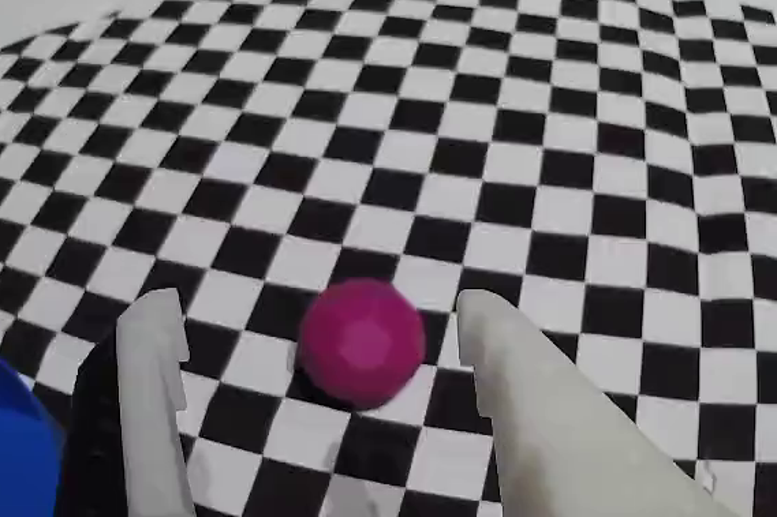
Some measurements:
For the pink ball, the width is 1.3 inches.
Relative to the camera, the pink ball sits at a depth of 7.2 inches.
